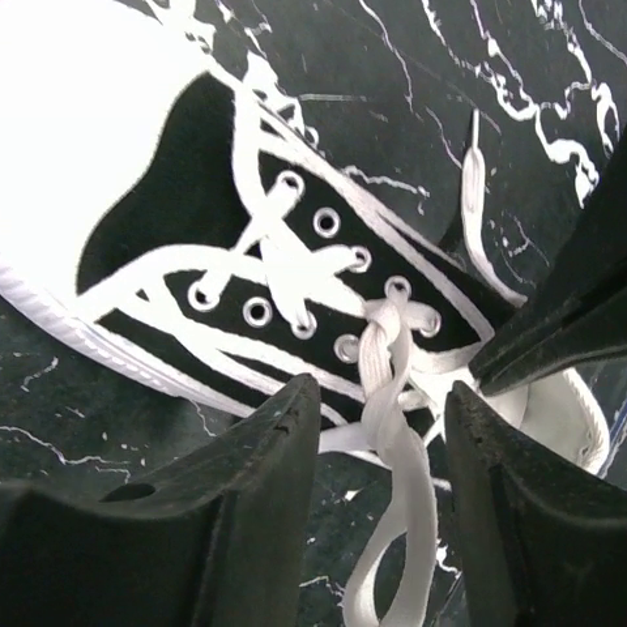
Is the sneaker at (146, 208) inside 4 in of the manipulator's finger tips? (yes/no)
Yes.
